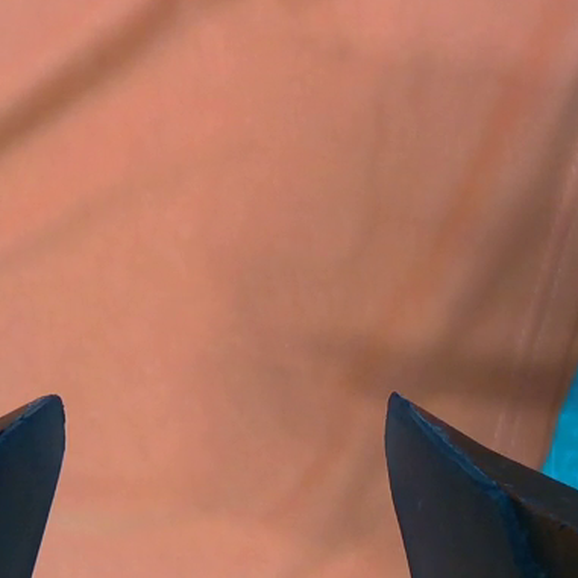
**how far do the fingers have to go forward to get to the orange cloth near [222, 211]
A: 9.0 cm B: 5.4 cm**
A: 9.0 cm

